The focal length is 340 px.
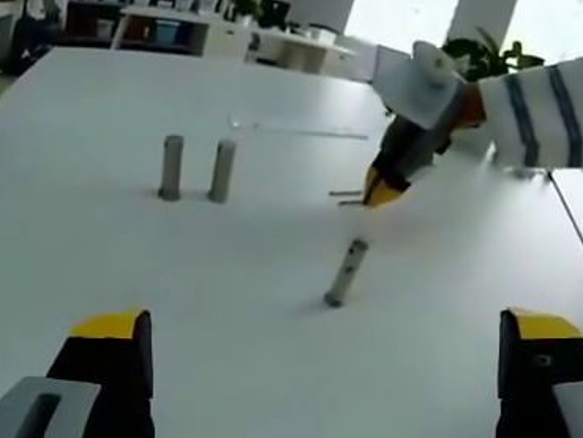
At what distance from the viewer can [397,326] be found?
26.8cm

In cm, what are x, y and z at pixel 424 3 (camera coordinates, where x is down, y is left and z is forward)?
(-228.6, -141.6, 285.3)

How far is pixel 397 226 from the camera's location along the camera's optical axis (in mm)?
409

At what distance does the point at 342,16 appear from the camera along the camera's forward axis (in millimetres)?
4065

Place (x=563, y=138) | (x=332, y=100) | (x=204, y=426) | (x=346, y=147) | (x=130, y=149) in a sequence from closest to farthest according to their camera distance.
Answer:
1. (x=204, y=426)
2. (x=563, y=138)
3. (x=130, y=149)
4. (x=346, y=147)
5. (x=332, y=100)

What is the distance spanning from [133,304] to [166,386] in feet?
0.229

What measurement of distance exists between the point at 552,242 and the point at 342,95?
758 mm

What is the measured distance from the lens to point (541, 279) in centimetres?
37.4

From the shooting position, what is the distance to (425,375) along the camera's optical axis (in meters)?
0.228

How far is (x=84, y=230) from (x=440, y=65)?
0.351 meters

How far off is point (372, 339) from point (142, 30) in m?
5.169

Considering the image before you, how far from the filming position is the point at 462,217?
47.8 centimetres

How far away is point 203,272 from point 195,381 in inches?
3.97

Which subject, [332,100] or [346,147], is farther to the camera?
[332,100]

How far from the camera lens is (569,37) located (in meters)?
1.593

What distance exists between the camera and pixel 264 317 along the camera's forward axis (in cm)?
24.9

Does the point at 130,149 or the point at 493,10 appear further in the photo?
the point at 493,10

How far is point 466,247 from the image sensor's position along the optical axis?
40.4cm

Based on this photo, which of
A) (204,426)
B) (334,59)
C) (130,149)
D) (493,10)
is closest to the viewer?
(204,426)

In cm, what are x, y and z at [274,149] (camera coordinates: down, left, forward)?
(-10.7, 2.7, 50.9)

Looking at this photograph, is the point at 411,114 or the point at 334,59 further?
the point at 334,59

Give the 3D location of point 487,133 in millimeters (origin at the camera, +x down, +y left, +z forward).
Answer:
(-235, -573, 836)

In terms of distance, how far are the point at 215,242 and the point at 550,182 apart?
3.630ft
